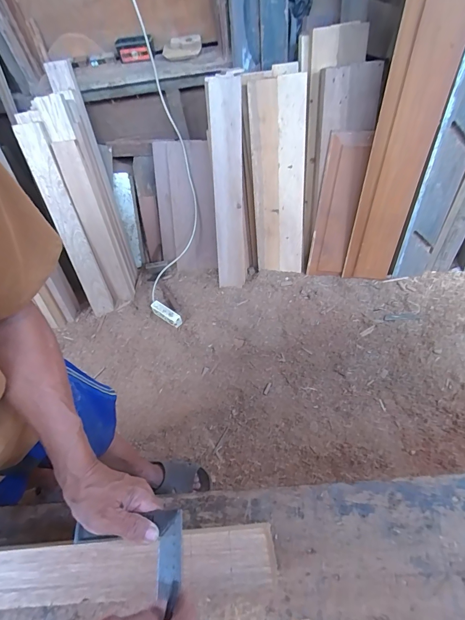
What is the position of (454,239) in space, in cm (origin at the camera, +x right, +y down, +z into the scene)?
(92.6, -29.5, 133.7)

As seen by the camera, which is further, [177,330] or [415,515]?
[177,330]

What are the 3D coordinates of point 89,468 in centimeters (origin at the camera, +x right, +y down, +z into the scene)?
(-17.3, 19.2, 38.8)

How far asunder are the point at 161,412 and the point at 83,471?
0.831 meters

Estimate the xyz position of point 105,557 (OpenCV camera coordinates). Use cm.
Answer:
(-14.8, 28.8, 37.3)

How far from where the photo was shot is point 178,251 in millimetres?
1526

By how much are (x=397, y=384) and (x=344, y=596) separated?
951 millimetres

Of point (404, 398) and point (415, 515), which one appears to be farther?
point (404, 398)

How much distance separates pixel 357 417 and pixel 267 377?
35.3cm

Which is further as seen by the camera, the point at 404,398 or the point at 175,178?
the point at 175,178

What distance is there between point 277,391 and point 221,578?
0.884 m

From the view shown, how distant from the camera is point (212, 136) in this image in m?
1.094

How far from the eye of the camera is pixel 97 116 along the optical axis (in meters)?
1.346

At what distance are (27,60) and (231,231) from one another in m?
0.913

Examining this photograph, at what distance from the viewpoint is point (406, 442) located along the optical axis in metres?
1.087

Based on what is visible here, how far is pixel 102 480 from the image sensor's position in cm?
38.2

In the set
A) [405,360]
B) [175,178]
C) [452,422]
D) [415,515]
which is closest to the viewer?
[415,515]

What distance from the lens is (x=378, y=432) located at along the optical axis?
1119 mm

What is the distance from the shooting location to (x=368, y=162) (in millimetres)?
1187

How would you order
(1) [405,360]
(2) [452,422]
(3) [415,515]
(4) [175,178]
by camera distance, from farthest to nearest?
(4) [175,178] → (1) [405,360] → (2) [452,422] → (3) [415,515]

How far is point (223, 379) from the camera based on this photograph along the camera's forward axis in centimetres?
125.0

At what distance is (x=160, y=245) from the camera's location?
5.164ft

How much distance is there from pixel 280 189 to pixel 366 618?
122.4 cm
